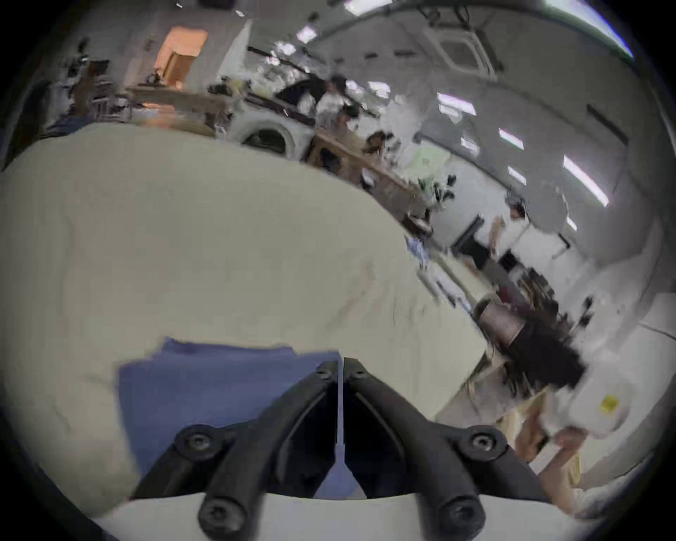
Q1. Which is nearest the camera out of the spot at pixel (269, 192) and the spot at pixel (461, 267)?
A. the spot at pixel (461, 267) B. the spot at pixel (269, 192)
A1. B

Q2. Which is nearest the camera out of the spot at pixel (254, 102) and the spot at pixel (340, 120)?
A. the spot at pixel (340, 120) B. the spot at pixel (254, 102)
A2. B

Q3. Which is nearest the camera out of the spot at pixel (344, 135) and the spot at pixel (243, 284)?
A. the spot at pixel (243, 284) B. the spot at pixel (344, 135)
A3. A

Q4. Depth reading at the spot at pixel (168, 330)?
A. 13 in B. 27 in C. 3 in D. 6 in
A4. D

